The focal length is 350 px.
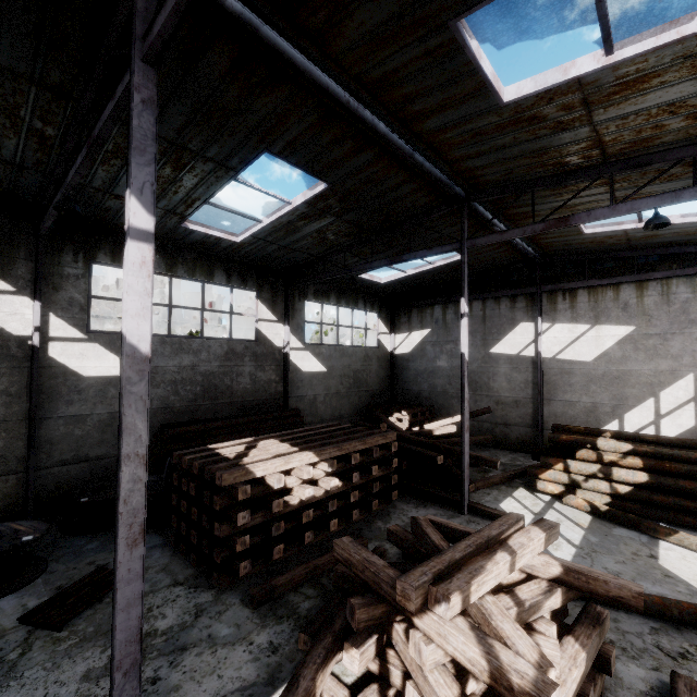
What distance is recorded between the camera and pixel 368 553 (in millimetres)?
4336

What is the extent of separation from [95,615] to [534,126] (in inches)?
445

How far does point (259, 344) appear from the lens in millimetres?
14031

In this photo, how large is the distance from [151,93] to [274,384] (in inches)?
458

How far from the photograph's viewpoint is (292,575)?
245 inches

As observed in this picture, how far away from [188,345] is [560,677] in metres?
11.9

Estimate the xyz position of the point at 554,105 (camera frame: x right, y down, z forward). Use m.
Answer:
(3.50, -4.13, 5.91)

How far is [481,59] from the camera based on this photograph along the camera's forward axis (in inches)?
205

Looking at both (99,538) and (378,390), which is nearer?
(99,538)

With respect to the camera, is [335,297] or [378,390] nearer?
[335,297]

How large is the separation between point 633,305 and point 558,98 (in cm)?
1086

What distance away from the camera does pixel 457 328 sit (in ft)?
59.1

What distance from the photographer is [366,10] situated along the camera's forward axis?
14.8ft

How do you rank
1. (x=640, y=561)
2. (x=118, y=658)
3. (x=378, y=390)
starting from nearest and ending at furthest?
(x=118, y=658), (x=640, y=561), (x=378, y=390)

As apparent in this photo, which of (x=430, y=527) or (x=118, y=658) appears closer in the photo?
(x=118, y=658)

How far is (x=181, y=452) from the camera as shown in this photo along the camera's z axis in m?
7.70

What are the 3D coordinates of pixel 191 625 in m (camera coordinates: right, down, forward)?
(-2.42, 4.26, 5.36)

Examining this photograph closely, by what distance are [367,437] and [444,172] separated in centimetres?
702

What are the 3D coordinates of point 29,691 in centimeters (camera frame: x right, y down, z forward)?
(-391, 421, 428)

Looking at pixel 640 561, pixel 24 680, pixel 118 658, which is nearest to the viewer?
pixel 118 658

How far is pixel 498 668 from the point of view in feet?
9.14

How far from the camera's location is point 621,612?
5.73 m

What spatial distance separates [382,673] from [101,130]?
773cm
